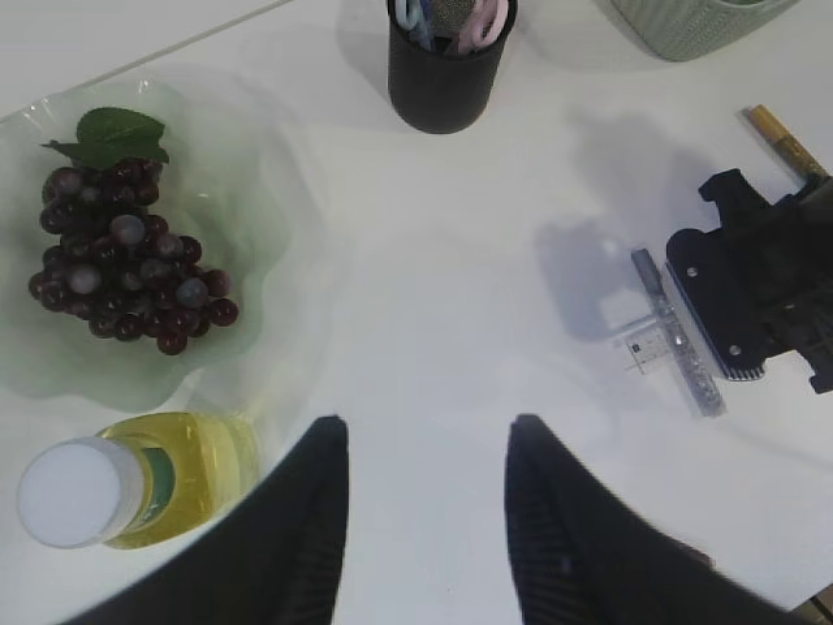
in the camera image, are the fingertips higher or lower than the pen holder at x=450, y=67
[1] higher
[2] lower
2

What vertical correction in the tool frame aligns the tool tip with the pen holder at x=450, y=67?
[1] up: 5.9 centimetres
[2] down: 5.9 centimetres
1

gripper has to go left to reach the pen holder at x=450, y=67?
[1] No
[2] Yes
1

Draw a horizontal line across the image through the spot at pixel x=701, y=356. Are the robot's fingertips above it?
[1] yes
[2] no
2

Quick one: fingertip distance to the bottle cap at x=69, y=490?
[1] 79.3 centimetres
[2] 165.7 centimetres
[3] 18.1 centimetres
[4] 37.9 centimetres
3

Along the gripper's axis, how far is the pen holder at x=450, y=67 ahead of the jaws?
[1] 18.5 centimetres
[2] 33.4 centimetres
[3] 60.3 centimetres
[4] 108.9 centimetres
2

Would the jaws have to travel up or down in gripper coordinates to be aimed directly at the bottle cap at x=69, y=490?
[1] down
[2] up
1

